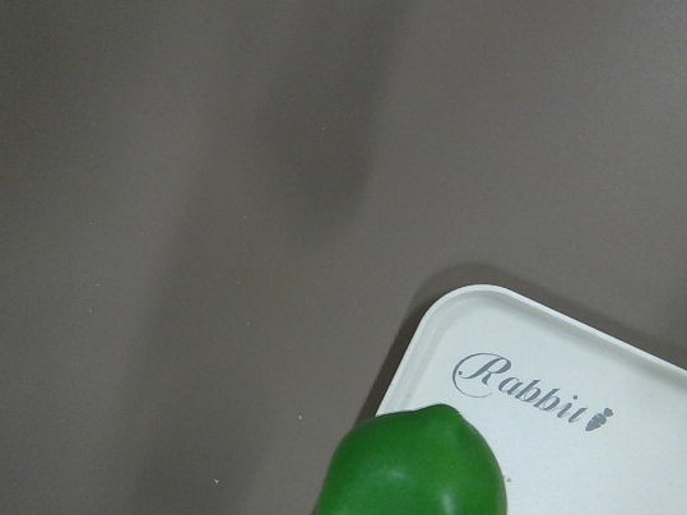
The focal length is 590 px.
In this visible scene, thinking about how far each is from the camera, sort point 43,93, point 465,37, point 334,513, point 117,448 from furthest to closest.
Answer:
point 117,448, point 43,93, point 465,37, point 334,513

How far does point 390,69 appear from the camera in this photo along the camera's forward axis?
0.993 ft

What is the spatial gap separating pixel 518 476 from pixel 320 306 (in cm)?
14.6

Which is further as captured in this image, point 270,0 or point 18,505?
point 18,505

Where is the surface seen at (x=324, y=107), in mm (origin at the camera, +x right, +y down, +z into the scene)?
(-10, -77, 308)

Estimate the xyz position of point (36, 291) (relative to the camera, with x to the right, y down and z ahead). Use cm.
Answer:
(-17.1, 1.9, 33.6)

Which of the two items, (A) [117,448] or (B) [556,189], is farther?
(A) [117,448]

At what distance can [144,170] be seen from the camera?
0.321m

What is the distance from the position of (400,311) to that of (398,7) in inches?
6.10

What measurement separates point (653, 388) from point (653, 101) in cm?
15.0

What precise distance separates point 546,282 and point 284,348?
0.145m

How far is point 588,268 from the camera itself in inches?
12.05

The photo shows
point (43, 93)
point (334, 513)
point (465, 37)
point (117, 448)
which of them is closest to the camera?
point (334, 513)

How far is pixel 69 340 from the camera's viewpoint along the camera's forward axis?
0.338 m

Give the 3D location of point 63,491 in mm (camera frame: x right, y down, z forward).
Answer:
(-166, 139, 352)

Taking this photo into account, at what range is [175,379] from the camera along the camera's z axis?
336mm

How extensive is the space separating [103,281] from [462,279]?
196mm

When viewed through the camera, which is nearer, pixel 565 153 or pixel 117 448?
pixel 565 153

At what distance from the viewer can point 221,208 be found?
0.320 m

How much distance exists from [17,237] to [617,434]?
346mm

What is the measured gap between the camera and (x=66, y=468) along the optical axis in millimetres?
350

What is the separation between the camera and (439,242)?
31.2 cm

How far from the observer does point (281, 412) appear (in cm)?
33.2
